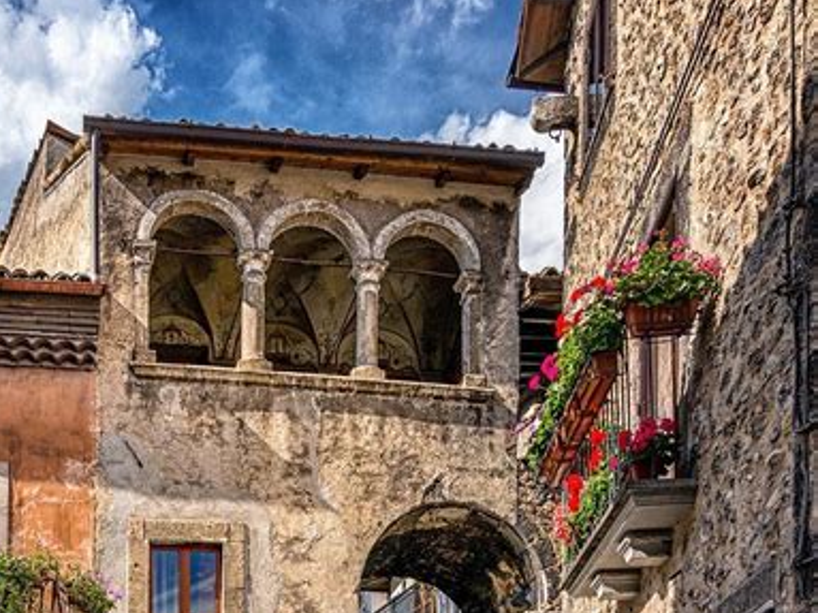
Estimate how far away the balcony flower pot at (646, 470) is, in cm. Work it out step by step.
Edge pixels: (628, 470), (667, 467)
True span ≈ 23.7 cm
Span in pixels = √((667 - 628)² + (470 - 467)²) = 39 px
Focal length ≈ 1530 px
Depth = focal length · true span / span in pixels = 1530 · 23.7 / 39 = 929.8 cm
